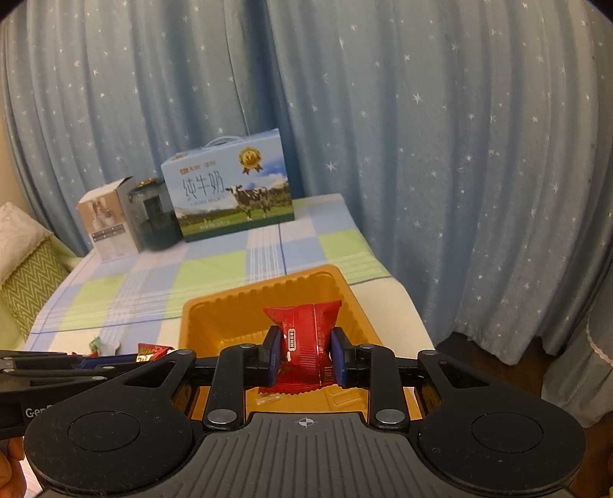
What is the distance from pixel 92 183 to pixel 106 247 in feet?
2.23

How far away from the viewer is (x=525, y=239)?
0.75m

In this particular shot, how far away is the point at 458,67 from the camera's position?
54.4 centimetres

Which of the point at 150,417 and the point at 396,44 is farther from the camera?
the point at 396,44

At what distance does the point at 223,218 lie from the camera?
2.108 ft

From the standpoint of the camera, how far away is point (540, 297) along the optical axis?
0.77m

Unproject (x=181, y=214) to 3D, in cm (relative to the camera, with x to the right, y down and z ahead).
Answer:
(-29.1, -12.0, 62.2)

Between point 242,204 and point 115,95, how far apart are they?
0.72m

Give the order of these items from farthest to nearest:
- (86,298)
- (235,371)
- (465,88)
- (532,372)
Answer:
(532,372) > (465,88) > (86,298) > (235,371)

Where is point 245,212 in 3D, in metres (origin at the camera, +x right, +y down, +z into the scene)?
(-0.136, -0.122, 0.642)

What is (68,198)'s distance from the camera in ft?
3.37

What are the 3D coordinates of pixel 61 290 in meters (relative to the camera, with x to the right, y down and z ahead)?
(-0.659, 0.067, 0.564)

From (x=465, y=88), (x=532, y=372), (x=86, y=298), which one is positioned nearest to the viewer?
(x=86, y=298)

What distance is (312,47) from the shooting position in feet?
1.92

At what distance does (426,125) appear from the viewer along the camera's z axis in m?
0.64

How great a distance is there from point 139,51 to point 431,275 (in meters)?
1.24

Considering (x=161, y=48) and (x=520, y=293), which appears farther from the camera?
(x=520, y=293)

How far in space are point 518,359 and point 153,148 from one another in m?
1.66

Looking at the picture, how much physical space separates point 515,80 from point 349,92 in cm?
49.2

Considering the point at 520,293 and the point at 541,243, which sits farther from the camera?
the point at 520,293

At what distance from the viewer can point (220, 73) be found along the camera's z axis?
60.3cm

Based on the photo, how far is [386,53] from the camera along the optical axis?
1.836 feet

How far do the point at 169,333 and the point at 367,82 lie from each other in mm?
716
